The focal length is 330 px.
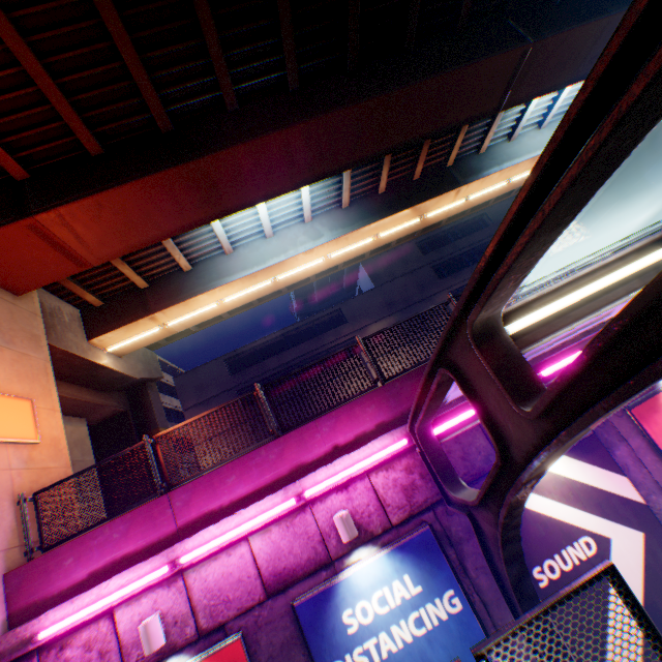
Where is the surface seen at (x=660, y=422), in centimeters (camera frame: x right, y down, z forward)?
(642, 178, 645)

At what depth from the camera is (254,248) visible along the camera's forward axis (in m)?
13.6

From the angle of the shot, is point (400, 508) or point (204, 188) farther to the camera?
point (204, 188)

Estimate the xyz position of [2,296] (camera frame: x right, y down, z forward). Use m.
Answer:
(-8.52, -0.90, 8.59)

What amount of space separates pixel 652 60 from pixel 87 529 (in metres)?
9.27

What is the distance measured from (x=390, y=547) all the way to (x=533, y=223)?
19.5 ft

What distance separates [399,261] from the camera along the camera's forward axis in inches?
1255

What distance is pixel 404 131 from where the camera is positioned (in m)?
10.3

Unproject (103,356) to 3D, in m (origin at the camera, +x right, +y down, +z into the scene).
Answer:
(-8.77, 0.98, 12.79)

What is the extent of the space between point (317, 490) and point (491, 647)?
161 inches

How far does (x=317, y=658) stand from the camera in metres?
5.22

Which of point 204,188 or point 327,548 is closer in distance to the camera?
point 327,548

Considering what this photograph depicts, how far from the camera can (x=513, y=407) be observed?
2.47 m

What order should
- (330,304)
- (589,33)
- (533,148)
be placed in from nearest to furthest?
1. (589,33)
2. (533,148)
3. (330,304)

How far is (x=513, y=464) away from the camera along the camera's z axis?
9.83 feet

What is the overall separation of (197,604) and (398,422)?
4663 millimetres

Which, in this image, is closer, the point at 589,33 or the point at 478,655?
the point at 478,655

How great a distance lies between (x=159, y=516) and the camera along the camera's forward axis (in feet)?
19.9

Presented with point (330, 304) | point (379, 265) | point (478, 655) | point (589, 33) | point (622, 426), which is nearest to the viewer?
point (478, 655)

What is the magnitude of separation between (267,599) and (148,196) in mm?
9081

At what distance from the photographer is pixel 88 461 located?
43.8 feet

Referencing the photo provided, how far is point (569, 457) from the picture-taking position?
623 centimetres

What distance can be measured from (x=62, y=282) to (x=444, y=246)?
98.6ft
